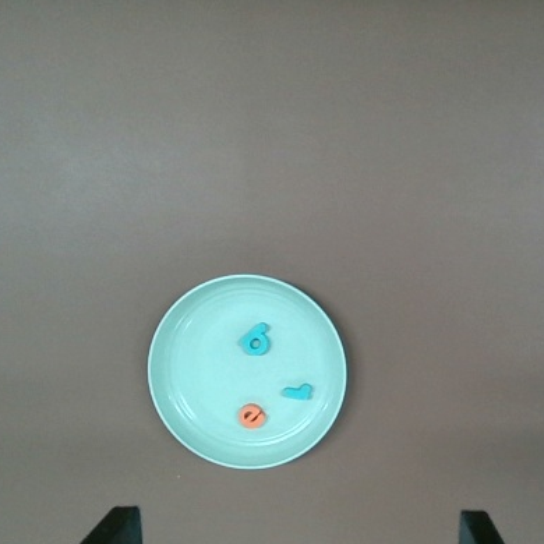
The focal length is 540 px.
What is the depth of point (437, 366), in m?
0.557
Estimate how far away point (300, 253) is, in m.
0.544
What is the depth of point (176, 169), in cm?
53.5
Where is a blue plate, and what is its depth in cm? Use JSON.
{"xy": [246, 343], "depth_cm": 54.8}
